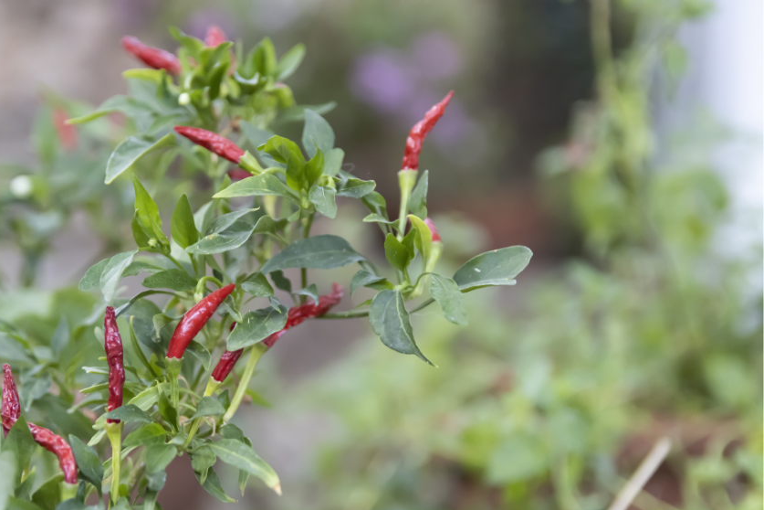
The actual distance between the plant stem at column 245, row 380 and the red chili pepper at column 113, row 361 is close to 40 millimetres.
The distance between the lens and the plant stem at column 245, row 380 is 214 millimetres.
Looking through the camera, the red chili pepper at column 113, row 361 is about 197 millimetres away.
